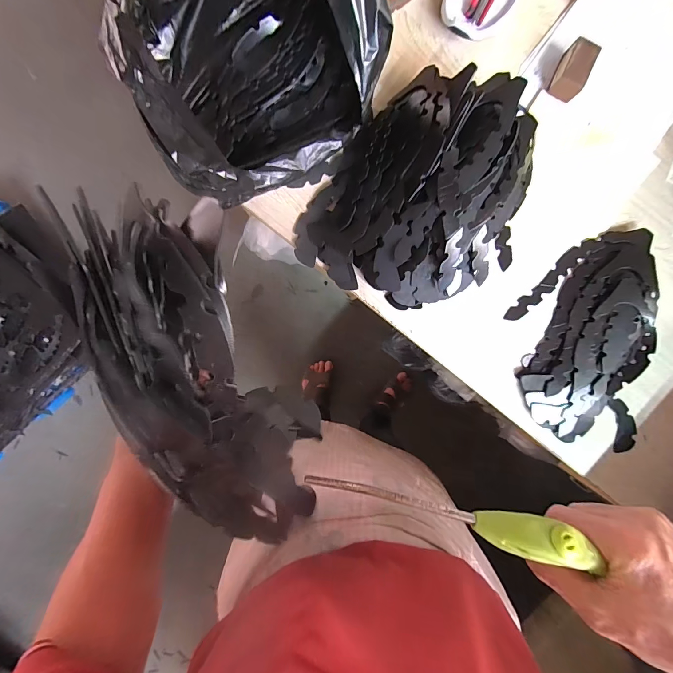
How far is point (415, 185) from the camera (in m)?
0.411
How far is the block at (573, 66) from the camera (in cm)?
49.0
